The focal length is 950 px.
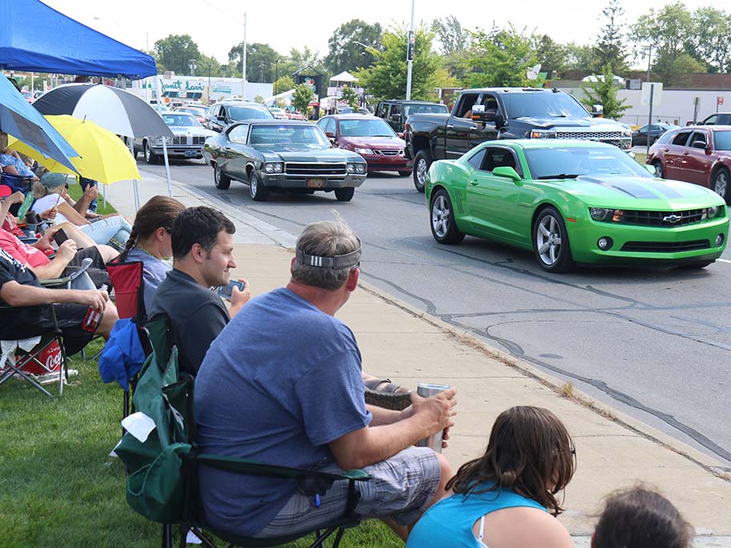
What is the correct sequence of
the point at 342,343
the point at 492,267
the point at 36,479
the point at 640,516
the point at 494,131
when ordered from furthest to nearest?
1. the point at 494,131
2. the point at 492,267
3. the point at 36,479
4. the point at 342,343
5. the point at 640,516

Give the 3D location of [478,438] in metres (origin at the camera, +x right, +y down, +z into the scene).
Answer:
(0.64, 0.94, 5.40)

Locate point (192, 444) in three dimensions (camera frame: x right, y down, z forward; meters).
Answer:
(-0.56, 0.55, 3.08)

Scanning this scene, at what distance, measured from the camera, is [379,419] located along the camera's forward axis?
3620mm

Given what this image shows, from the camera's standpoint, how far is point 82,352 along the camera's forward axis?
6.73m

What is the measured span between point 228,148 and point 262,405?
18.4 m

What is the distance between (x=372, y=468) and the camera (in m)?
3.27

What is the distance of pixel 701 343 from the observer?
8099 mm

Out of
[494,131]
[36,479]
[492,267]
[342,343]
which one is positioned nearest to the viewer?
[342,343]

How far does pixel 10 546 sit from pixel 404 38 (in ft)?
158

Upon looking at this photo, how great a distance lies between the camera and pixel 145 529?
4064 millimetres

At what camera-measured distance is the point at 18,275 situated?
579 cm

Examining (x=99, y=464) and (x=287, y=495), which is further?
(x=99, y=464)

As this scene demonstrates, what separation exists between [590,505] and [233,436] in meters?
2.13

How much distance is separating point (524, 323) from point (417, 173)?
1381 cm

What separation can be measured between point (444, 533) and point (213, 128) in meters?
31.7

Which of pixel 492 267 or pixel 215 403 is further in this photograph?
pixel 492 267

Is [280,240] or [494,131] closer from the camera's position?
[280,240]

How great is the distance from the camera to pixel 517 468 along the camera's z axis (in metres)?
2.77

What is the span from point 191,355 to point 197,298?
24 cm

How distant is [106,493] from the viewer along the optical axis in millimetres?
4394

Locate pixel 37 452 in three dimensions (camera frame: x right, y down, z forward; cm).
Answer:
(-167, 91, 483)

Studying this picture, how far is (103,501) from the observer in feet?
14.1
